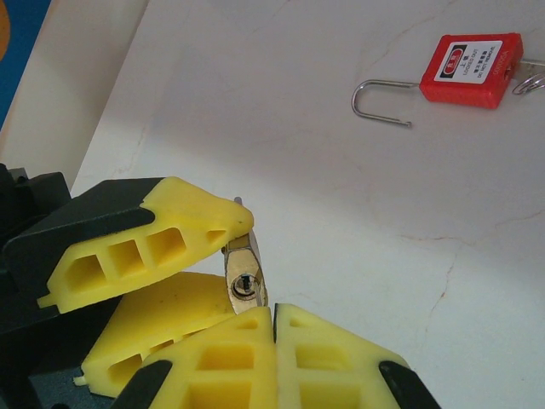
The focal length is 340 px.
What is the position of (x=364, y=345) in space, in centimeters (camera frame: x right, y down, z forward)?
(2.0, 2.9, 6.9)

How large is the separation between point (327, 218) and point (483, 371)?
0.447 ft

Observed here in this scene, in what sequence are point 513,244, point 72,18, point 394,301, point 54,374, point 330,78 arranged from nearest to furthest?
point 54,374 < point 513,244 < point 394,301 < point 330,78 < point 72,18

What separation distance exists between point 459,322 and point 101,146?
2.004 ft

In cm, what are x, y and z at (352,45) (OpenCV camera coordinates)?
(7.2, -13.9, 29.1)

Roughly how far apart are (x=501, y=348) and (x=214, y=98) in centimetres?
36.6

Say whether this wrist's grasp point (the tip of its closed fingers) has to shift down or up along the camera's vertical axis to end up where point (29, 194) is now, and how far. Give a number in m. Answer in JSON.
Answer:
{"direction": "up", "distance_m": 0.037}

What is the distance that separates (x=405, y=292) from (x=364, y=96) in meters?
0.155

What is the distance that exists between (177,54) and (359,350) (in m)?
0.531

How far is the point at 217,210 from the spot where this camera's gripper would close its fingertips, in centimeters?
4.2

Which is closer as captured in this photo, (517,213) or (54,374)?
(54,374)

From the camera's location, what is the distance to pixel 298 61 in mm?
330

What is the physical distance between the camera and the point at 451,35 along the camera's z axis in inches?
9.30

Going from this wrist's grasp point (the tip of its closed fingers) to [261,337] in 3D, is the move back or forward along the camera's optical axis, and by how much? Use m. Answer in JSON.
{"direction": "back", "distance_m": 0.021}

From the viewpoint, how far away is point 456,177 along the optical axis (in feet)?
0.695

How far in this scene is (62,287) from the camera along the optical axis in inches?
3.72

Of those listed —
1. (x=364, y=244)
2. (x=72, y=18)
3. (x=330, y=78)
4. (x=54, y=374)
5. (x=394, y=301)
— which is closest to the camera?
(x=54, y=374)

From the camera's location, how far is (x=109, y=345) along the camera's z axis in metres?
0.109

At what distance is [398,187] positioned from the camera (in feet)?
0.767

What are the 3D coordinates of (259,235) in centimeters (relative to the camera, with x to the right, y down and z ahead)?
(-1.1, 2.8, 30.6)

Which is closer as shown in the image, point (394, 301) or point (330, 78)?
point (394, 301)

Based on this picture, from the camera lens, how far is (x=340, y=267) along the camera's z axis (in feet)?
0.811

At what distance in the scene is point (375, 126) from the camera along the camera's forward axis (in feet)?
0.847

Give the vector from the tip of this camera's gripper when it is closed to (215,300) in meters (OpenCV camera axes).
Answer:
(-0.022, 0.002, 0.031)

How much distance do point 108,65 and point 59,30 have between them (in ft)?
0.310

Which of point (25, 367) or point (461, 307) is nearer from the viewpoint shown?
point (25, 367)

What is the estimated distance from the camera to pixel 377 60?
271 mm
